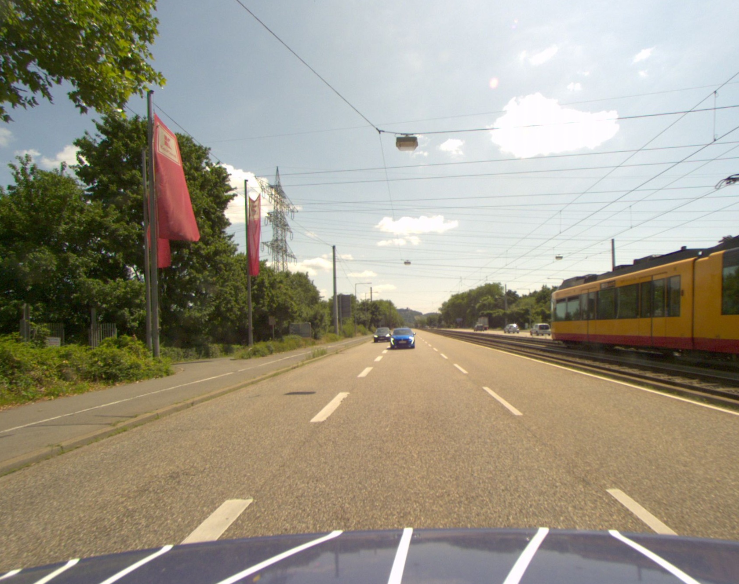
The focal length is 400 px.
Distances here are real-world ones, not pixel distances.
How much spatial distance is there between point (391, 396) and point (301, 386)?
11.8ft

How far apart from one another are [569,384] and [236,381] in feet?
31.8

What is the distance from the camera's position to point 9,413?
8789mm

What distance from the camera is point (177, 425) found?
7545mm

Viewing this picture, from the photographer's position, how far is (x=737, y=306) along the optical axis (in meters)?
9.65

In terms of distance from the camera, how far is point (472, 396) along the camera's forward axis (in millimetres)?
8729

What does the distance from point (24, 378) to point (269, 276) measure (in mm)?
27813

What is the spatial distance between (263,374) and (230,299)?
13.5 m

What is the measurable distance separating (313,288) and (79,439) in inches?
2138

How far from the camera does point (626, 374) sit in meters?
11.9

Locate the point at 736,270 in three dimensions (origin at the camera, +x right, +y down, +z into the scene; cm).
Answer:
(973, -58, 972)

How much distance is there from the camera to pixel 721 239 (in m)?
11.5

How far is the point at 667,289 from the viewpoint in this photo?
489 inches

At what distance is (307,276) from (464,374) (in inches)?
1978

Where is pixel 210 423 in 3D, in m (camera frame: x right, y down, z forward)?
(-2.92, 2.49, 7.64)

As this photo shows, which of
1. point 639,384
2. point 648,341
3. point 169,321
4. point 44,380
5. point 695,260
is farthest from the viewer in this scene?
point 169,321

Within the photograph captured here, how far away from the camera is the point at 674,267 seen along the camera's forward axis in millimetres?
12243

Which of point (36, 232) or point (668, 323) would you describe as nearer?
point (668, 323)

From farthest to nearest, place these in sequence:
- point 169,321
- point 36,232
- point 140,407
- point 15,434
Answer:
point 169,321 → point 36,232 → point 140,407 → point 15,434

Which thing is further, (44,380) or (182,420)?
(44,380)

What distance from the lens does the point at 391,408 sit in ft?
26.0

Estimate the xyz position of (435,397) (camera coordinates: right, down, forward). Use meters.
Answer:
(1.54, 2.41, 8.85)

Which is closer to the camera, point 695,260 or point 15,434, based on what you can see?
point 15,434
